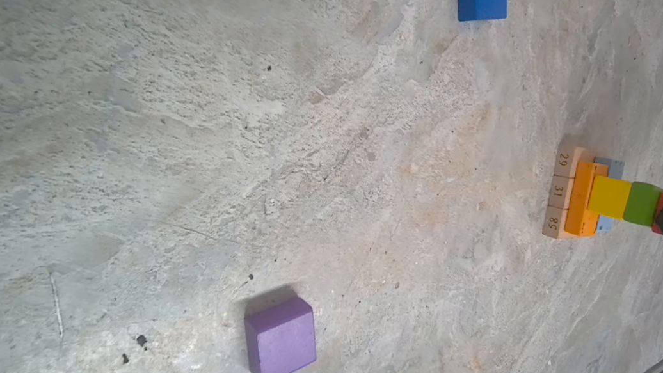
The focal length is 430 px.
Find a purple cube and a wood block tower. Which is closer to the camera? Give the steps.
Purple cube: pixel (281, 340), depth ≈ 20.5 cm
Wood block tower: pixel (583, 198), depth ≈ 35.7 cm
Depths: 20.5 < 35.7
Closer: purple cube
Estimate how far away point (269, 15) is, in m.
0.188
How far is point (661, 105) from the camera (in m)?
0.501
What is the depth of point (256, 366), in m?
0.202
